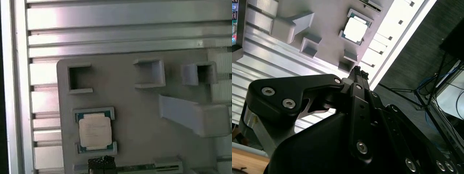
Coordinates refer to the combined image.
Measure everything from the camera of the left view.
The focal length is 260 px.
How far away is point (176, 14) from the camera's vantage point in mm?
385

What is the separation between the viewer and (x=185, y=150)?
1.274 feet

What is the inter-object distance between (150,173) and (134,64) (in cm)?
15.0

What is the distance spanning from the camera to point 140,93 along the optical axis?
0.376m

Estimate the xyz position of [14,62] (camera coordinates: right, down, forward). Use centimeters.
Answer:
(-14.5, -3.5, 35.8)

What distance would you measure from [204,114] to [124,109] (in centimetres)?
14.7

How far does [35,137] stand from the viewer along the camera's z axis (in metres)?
0.366

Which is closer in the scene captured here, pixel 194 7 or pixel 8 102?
pixel 8 102

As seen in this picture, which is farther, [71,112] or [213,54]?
[213,54]

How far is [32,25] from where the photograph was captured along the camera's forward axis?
0.358 m

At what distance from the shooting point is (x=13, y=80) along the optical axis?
1.171 feet

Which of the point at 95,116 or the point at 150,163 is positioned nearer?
the point at 95,116

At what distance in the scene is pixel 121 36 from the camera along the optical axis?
0.377 metres

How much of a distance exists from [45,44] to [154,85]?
16.2cm

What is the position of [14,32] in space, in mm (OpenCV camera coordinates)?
(-147, -79, 358)

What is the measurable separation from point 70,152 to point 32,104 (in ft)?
0.282

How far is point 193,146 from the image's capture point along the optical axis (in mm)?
390
